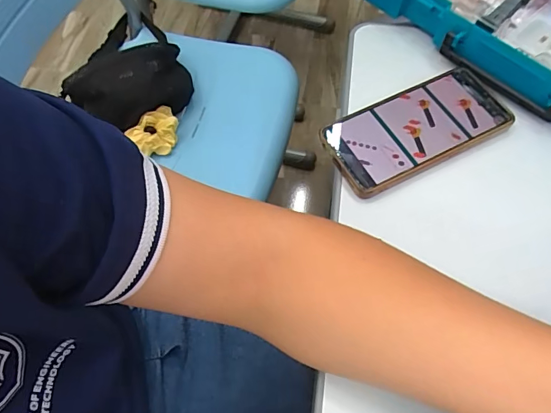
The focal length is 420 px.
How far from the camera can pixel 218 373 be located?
406 millimetres

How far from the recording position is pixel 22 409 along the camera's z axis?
223 millimetres

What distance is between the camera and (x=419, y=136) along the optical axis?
354mm

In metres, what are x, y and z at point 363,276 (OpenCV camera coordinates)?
(0.051, 0.041, 0.241)

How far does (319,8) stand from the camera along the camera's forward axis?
1.298m

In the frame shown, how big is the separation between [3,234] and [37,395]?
0.121 meters

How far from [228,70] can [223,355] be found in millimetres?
539

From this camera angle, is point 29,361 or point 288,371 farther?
point 288,371

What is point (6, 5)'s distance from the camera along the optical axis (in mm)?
620

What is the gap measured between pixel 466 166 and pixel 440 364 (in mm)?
194

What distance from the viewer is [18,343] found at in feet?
0.719

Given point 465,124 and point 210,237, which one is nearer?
point 210,237

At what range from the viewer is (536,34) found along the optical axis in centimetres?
40.0

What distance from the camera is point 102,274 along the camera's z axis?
0.204 meters

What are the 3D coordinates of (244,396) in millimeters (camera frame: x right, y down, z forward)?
(-30, 186, 411)

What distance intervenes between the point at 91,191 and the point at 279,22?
1.135m

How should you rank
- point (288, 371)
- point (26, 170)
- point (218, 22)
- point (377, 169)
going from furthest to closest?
point (218, 22), point (288, 371), point (377, 169), point (26, 170)

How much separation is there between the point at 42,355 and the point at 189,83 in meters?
0.583

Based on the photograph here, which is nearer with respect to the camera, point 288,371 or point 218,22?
point 288,371

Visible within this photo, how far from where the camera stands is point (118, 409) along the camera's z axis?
0.988 feet

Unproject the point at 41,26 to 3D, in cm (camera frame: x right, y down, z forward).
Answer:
(-39.5, -30.4, 70.7)

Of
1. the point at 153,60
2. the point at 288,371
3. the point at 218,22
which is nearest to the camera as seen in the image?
the point at 288,371

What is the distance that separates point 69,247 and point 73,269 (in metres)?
0.013
